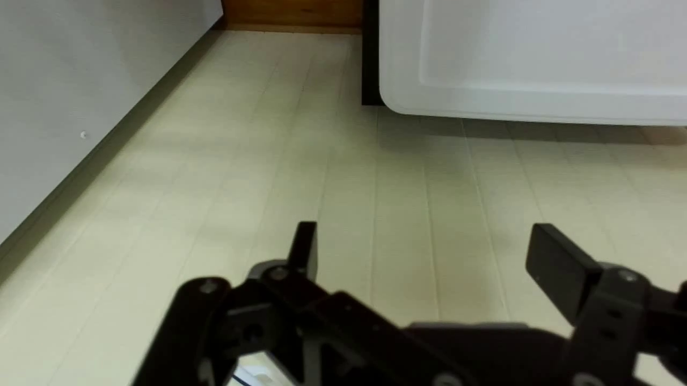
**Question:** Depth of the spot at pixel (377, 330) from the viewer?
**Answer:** ~8.6 centimeters

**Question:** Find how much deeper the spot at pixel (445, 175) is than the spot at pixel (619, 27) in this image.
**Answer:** ~19.5 centimeters

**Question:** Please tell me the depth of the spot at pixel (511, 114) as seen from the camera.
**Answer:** ~57.8 centimeters

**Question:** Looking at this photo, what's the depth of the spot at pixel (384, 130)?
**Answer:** ~77.6 centimeters

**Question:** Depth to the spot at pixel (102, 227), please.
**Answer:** ~59.3 centimeters

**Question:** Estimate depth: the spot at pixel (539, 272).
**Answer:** ~15.1 centimeters

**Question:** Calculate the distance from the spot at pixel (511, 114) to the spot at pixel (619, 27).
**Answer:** ~15.9 centimeters

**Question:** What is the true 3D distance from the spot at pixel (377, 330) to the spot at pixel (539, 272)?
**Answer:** ~9.4 centimeters

